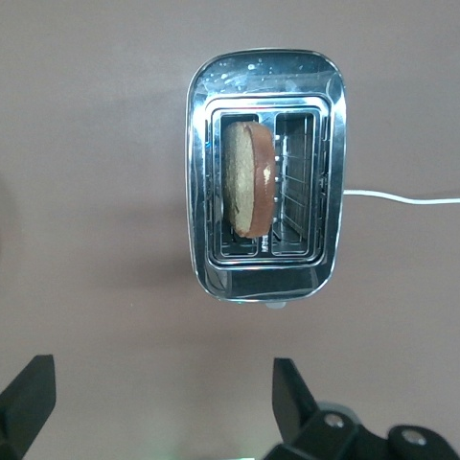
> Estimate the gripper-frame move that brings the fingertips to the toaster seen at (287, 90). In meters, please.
To land the fingertips on the toaster, translate the gripper 0.100 m to the right, 0.168 m up and 0.195 m forward.
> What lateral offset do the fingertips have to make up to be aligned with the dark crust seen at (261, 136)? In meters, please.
Measured left/right from the fingertips, the dark crust sits 0.070 m to the right.
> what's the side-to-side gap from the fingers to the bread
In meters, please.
Relative to the jaws, the side-to-side position of the bread is 0.062 m to the right.
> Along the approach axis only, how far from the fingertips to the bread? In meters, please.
The approach-axis offset between the TCP and the bread is 0.171 m.
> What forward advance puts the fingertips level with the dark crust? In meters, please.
The remaining forward travel before the fingers are even with the dark crust is 0.161 m.
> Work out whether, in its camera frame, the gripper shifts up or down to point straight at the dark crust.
The gripper, to aim squarely at the dark crust, must move in the image up.
